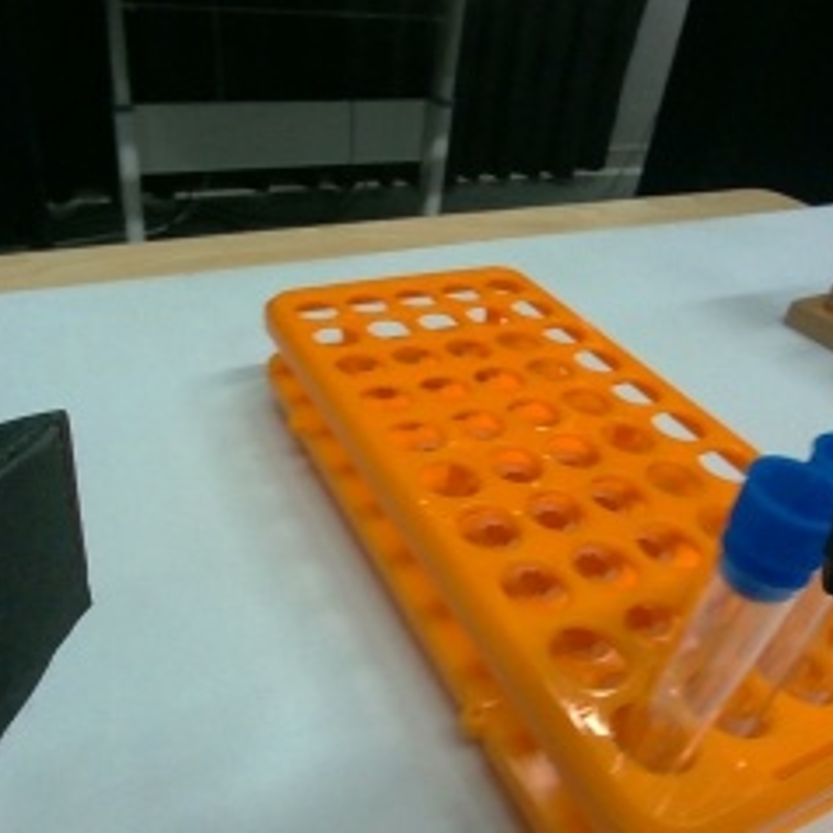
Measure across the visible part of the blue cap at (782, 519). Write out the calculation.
True size ≈ 2.2 cm
Edge pixels: (754, 595), (804, 464)
Size in the image = √((804 - 754)² + (595 - 464)²) = 140 px
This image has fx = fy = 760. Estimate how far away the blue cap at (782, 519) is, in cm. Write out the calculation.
Depth = focal length · true size / size in the image = 760 · 2.2 / 140 = 11.9 cm
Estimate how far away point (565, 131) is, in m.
2.62
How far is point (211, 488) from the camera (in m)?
0.28
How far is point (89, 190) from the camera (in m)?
2.13
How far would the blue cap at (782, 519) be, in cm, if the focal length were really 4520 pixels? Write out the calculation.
Depth = focal length · true size / size in the image = 4520 · 2.2 / 140 = 71.0 cm
